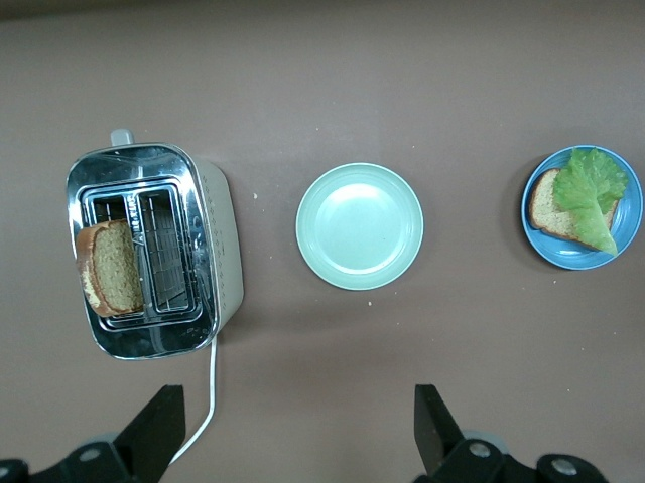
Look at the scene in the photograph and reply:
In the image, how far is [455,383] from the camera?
2.154 ft

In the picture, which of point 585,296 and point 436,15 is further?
point 585,296

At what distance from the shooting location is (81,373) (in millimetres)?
636

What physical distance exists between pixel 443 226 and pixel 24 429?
765mm

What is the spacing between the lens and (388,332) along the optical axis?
646 mm

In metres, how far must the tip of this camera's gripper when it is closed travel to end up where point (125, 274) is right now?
0.352

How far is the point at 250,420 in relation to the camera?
651 mm

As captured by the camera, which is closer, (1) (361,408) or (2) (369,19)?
(2) (369,19)

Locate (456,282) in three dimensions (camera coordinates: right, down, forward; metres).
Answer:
(0.214, 0.060, 0.642)

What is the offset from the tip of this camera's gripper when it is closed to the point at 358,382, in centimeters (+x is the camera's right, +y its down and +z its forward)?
(6.5, 16.7, 48.7)

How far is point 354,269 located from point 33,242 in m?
0.512

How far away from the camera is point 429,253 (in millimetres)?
637

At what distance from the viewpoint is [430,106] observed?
617mm

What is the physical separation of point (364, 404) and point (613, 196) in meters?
0.514

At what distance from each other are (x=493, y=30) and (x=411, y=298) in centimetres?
44.5

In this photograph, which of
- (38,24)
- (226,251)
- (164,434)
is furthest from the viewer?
(38,24)

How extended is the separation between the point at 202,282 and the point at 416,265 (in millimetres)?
347

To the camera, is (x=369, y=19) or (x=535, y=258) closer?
(x=369, y=19)

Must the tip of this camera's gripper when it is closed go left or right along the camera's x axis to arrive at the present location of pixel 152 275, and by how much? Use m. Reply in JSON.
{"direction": "left", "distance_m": 0.188}

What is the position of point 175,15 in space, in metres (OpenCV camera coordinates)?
(-0.230, -0.355, 0.595)

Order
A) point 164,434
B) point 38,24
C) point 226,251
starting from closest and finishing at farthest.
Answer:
point 164,434 → point 226,251 → point 38,24

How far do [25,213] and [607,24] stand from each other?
3.175 feet

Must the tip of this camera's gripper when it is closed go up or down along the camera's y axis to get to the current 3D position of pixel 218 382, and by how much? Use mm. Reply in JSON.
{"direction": "down", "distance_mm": 165}

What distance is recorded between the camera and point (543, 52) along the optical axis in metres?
0.616

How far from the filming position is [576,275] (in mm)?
648

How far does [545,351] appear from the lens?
657 mm

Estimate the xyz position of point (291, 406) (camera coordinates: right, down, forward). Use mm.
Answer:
(-57, 268, 651)
